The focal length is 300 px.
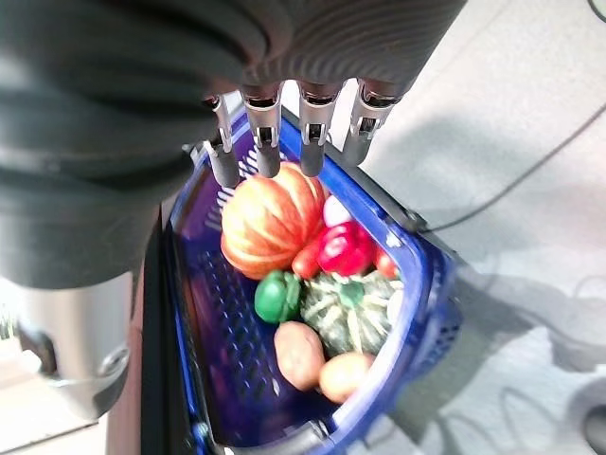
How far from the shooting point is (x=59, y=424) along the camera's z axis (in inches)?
16.05

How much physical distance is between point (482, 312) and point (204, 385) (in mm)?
443

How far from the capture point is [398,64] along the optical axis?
0.281ft

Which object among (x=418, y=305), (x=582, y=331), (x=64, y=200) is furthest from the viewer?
(x=582, y=331)

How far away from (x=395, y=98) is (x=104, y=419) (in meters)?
0.35

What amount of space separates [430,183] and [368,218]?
0.41m

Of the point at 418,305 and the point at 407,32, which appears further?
the point at 418,305

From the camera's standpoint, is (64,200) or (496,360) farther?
(496,360)

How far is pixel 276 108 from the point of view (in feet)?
0.42

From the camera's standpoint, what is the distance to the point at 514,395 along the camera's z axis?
1.472 feet

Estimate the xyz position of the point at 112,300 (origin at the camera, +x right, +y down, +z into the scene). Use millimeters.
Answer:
(-40, 13, 68)

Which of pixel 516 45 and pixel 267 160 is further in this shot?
pixel 516 45

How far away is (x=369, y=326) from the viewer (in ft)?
1.42

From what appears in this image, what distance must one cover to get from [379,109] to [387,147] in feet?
2.01

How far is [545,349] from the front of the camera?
43.9 centimetres

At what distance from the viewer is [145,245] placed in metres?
0.07

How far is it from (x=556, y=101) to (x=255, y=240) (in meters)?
0.56

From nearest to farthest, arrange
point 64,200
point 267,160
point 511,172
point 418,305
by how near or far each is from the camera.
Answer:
1. point 64,200
2. point 267,160
3. point 418,305
4. point 511,172

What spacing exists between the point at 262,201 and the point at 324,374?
259mm

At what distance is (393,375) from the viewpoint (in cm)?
23.3

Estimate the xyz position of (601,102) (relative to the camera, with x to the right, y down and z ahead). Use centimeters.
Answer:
(49.3, -22.2, 46.5)

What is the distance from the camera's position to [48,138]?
43 mm

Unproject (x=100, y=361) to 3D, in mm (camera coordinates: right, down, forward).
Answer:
(-46, 29, 73)
